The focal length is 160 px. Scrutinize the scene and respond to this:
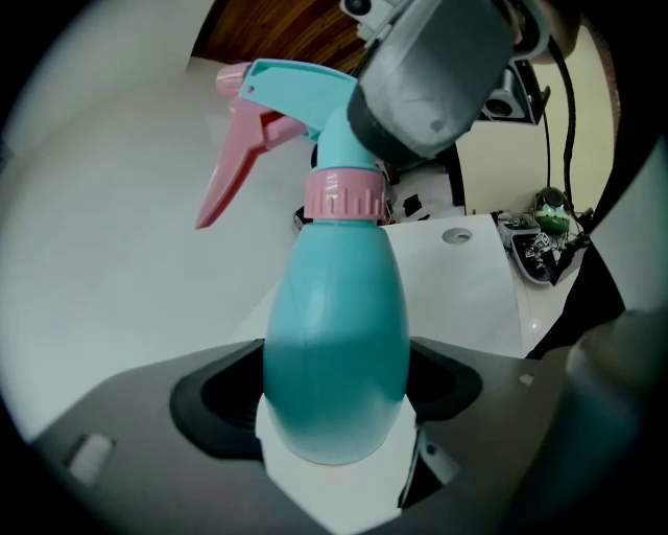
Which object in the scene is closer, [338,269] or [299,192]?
[338,269]

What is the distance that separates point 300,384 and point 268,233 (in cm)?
124.2

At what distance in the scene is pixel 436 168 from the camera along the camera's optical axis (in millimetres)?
2909

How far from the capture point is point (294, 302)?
0.273 feet

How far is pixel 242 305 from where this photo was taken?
1019mm

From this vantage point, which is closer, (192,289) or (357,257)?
(357,257)

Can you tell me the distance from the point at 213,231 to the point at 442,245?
3.862 ft

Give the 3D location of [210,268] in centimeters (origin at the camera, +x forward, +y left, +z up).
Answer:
(85.8, 79.6, -2.4)

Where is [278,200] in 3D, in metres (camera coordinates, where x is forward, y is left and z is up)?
(1.228, 0.470, 0.542)

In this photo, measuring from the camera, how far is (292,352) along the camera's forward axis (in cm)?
8.2

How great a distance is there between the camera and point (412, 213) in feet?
6.23

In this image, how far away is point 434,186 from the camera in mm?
2252

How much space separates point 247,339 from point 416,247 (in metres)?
0.48

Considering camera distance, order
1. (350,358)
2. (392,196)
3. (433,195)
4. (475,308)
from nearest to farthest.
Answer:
(350,358), (475,308), (433,195), (392,196)

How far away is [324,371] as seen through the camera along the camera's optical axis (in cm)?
7.9

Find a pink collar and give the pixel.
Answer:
(343, 194)

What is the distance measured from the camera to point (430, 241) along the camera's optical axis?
0.32m

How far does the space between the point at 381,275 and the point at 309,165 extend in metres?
1.76
